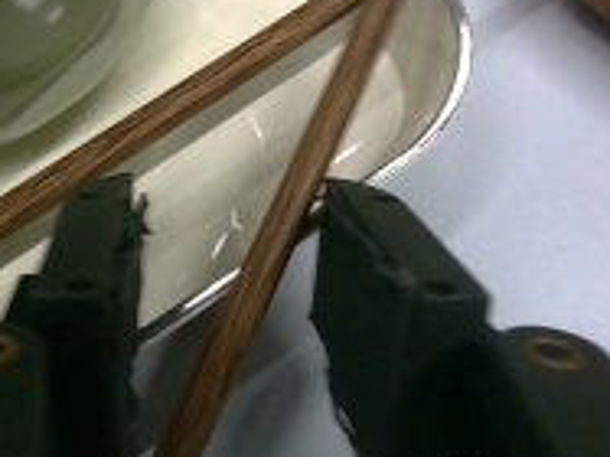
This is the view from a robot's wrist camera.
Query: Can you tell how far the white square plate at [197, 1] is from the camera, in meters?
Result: 0.148m
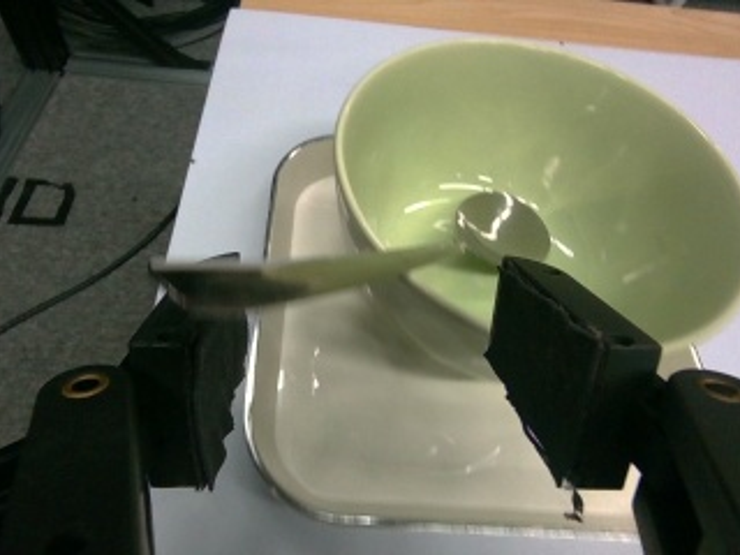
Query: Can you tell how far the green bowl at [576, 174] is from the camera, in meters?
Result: 0.200m
